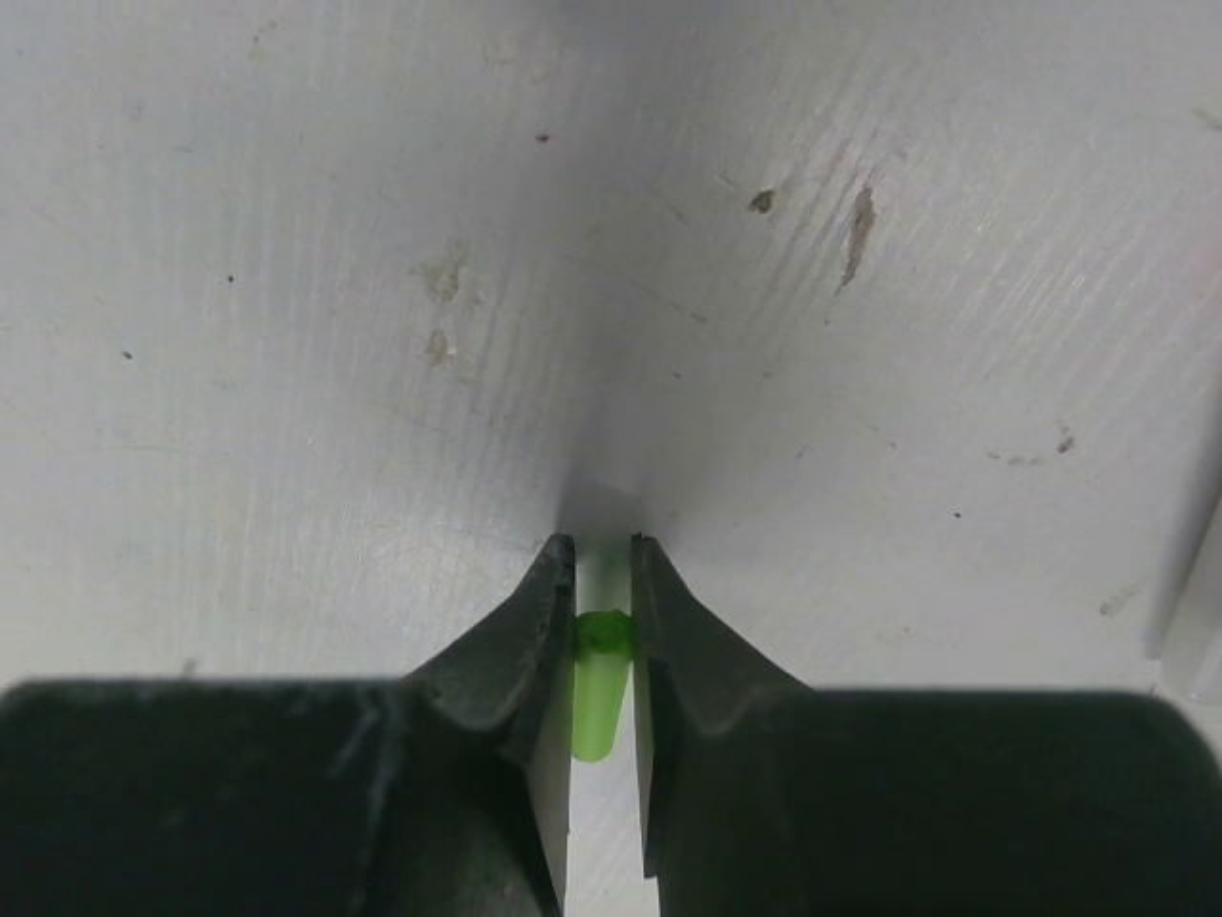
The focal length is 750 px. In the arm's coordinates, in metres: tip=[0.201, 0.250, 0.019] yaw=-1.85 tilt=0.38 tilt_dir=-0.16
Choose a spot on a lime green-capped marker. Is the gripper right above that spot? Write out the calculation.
Lime green-capped marker: pixel (604, 631)
Where the gripper would land: (607, 547)
Error right in the picture ~ 0.001 m
Error up in the picture ~ -0.007 m
Picture right, in the arm's axes = (cos(yaw), sin(yaw)) = (cos(-1.85), sin(-1.85)) = (-0.276, -0.961)
Picture up, in the arm's axes = (-sin(yaw), cos(yaw)) = (0.961, -0.276)
Move = error right * picture right + error up * picture up = 0.001 * (-0.276, -0.961) + (-0.007) * (0.961, -0.276) = (-0.007, 0.001) m
Target = tip + move = (0.201, 0.250) + (-0.007, 0.001) = (0.194, 0.251) m
Distance to move = sqrt((-0.007)**2 + 0.001**2) = 0.007 m
Lined up (within 0.02 m)? 0.007 < 0.02, so yes
